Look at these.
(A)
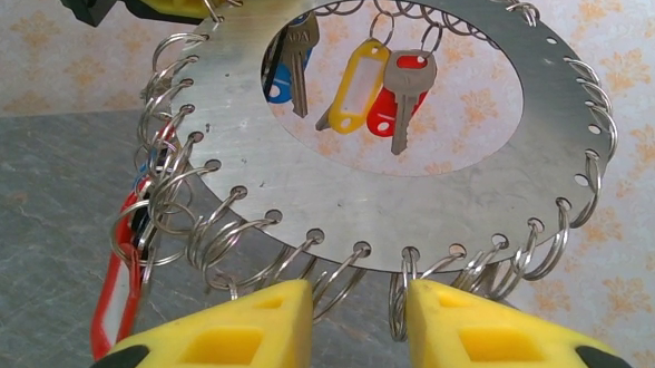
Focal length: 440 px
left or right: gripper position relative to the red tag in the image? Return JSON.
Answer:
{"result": "right"}
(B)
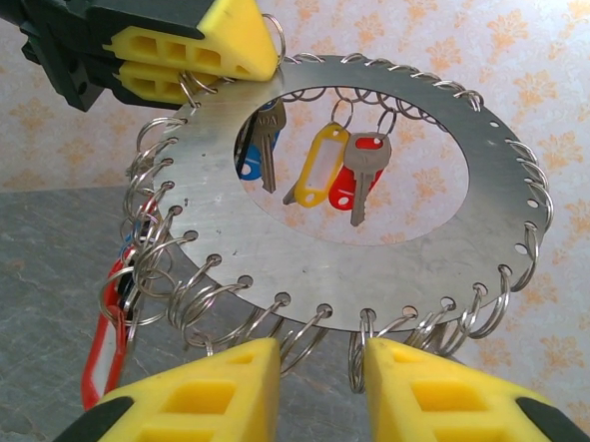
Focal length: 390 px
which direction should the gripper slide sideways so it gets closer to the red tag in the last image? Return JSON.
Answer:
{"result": "left"}
